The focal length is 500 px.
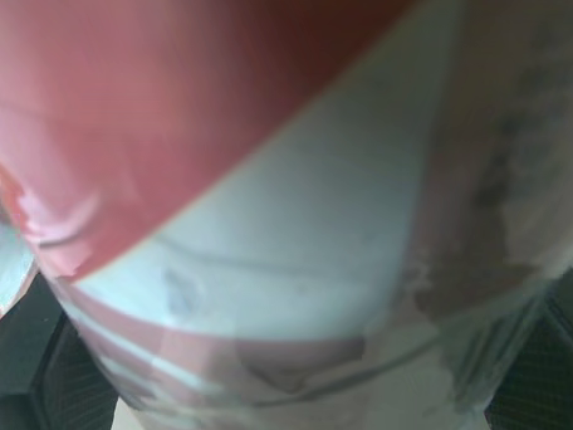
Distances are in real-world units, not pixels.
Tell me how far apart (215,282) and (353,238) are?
15 millimetres

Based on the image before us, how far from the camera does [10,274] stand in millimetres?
124

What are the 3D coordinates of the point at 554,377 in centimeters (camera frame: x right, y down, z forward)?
(3.4, 2.1, 6.5)

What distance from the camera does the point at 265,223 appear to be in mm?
48

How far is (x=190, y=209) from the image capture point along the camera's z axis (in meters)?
0.048

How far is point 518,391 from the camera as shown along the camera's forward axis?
0.071m

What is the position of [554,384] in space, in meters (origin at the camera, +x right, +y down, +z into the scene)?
(0.034, 0.022, 0.065)

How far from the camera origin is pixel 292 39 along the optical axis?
0.039 meters

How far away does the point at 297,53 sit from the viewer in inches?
1.56

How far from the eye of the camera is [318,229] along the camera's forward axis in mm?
49

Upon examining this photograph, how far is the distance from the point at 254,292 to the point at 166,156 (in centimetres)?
1.8

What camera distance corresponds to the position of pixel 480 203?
0.171ft

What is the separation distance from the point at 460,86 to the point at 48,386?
0.056 metres

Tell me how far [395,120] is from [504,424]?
5.4 centimetres

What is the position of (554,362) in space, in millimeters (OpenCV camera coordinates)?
(34, 19, 65)

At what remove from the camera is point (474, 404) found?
2.77 inches
